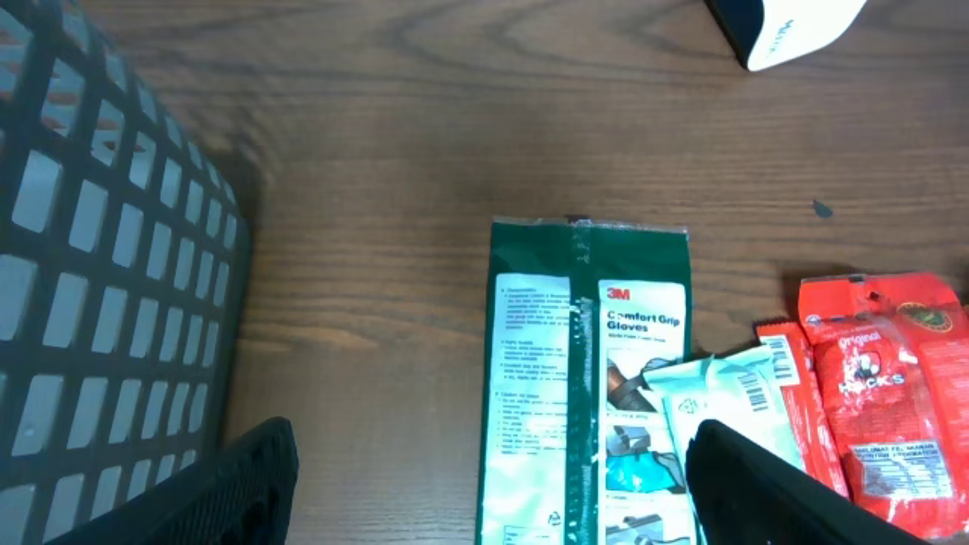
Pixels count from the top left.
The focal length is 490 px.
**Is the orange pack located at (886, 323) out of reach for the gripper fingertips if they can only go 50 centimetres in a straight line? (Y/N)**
N.

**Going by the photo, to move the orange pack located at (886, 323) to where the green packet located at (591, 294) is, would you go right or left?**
Left.

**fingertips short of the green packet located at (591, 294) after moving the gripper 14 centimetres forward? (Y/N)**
Y.

